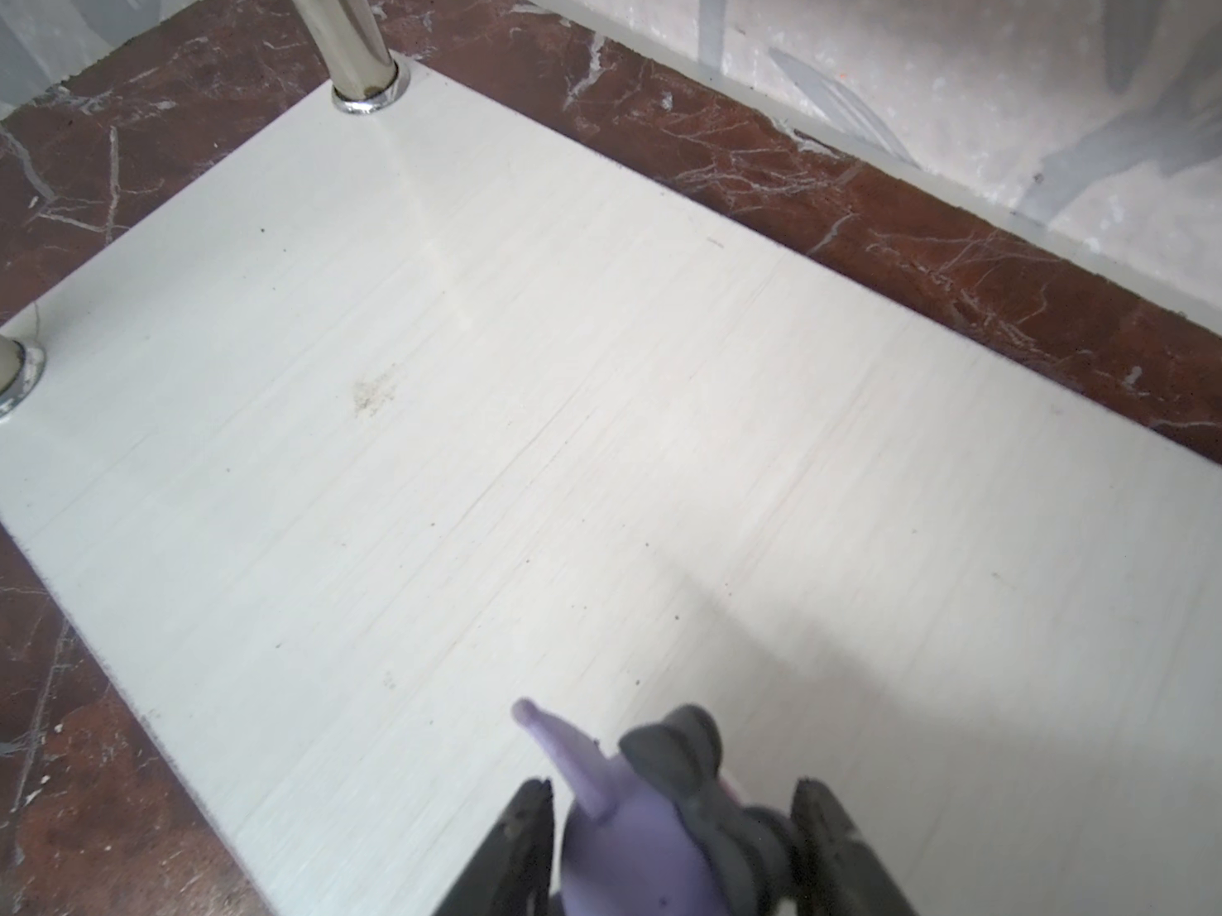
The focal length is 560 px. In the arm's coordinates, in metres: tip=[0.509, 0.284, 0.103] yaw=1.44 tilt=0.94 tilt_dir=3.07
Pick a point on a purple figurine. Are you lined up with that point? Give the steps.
Purple figurine: at (677, 863)
Spot straight below the gripper: (670, 805)
Gap right in the image ~ 0.003 m
Gap up in the image ~ -0.007 m
Image right, in the arm's axes = (cos(yaw), sin(yaw)) = (cos(1.44), sin(1.44)) = (0.130, 0.991)
Image up, in the arm's axes = (-sin(yaw), cos(yaw)) = (-0.991, 0.130)
Move = gap right * image right + gap up * image up = 0.003 * (0.130, 0.991) + (-0.007) * (-0.991, 0.130) = (0.007, 0.002) m
Target = tip + move = (0.509, 0.284) + (0.007, 0.002) = (0.516, 0.286) m
Length of the move = sqrt(0.007**2 + 0.002**2) = 0.007 m
Lined up (within 0.02 m)? 0.007 < 0.02, so yes
